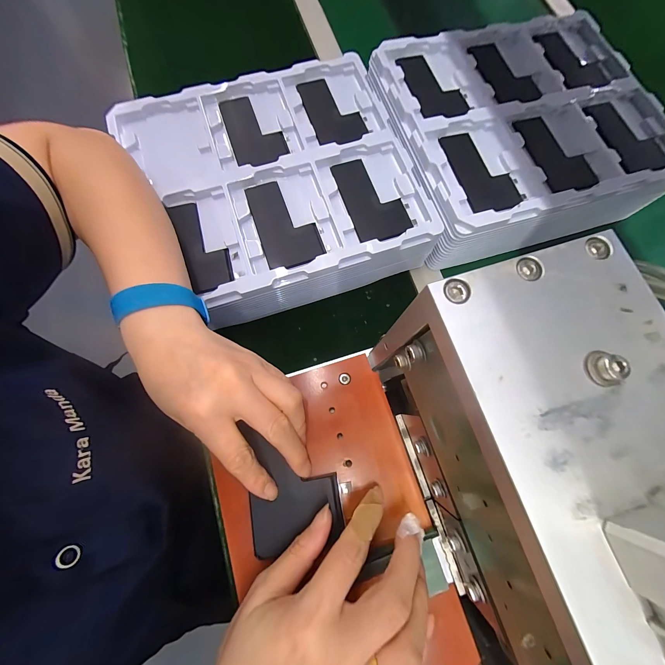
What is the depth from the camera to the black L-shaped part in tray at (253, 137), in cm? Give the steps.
Edges: (242, 97), (265, 164)
Real size across the line of sight ≈ 8.8 cm
Size in pixels = √((265 − 242)² + (164 − 97)²) = 71 px
Focal length ≈ 290 px
Distance from the camera = focal length × real size / size in pixels = 290 × 8.8 / 71 = 35.9 cm
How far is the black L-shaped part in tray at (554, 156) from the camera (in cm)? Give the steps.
Edges: (534, 117), (579, 190)
Real size across the line of sight ≈ 10.1 cm
Size in pixels = √((579 − 534)² + (190 − 117)²) = 86 px
Distance from the camera = focal length × real size / size in pixels = 290 × 10.1 / 86 = 34.1 cm
